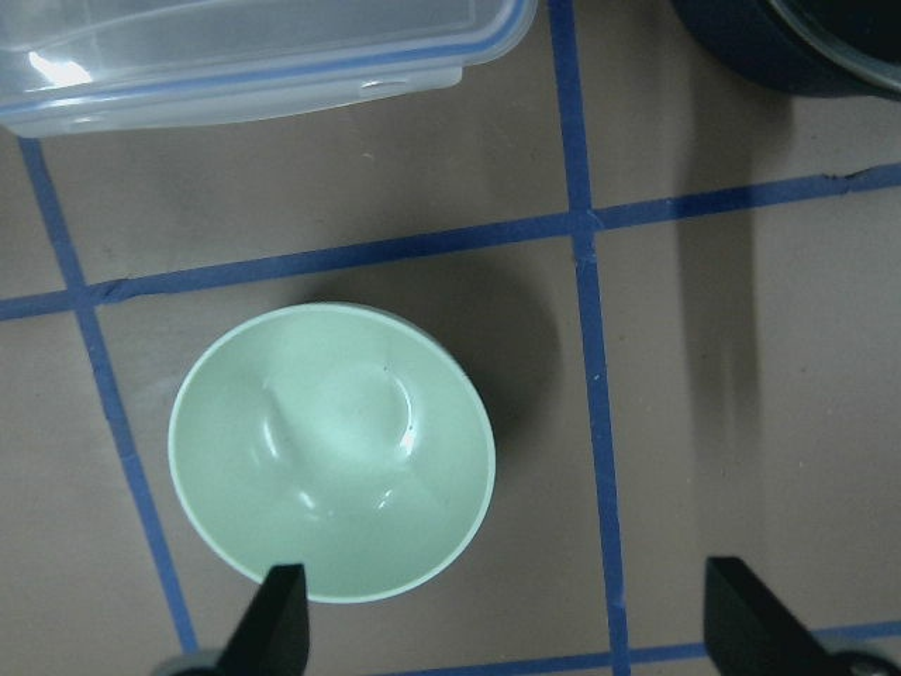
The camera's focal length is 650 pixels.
Relative to where the hand is now, is the green bowl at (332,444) left or right?
left
How much more must the gripper move forward for its fingers to be level with the green bowl in millimetres?
163
